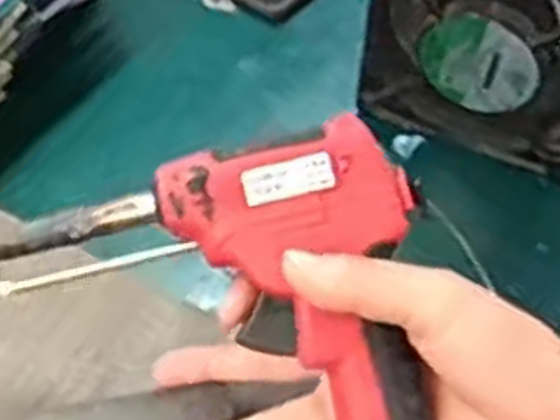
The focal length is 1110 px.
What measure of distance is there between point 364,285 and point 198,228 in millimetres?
67

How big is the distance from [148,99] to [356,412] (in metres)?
0.271

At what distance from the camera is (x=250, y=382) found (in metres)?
0.447

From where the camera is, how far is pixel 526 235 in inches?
22.47

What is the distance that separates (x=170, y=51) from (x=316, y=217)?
261 mm

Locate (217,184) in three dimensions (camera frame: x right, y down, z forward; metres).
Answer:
(-0.023, -0.009, 0.412)

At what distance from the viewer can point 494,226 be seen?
0.570 meters

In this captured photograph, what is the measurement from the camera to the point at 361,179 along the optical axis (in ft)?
1.343

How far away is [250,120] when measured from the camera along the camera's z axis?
60.0 cm

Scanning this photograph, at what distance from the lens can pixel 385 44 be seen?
600mm

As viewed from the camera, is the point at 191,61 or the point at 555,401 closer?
the point at 555,401

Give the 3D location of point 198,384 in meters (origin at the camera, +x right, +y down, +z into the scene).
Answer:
(-0.033, 0.070, 0.454)

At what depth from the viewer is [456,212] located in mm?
571

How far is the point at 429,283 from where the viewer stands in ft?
1.272

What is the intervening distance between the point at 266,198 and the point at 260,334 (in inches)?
1.94

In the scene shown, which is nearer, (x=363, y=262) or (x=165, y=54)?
(x=363, y=262)

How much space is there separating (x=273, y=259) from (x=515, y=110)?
0.223 metres

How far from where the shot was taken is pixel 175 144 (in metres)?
0.591

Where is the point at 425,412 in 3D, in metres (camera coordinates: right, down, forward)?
(0.050, 0.069, 0.398)

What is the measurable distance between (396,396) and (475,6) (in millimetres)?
233
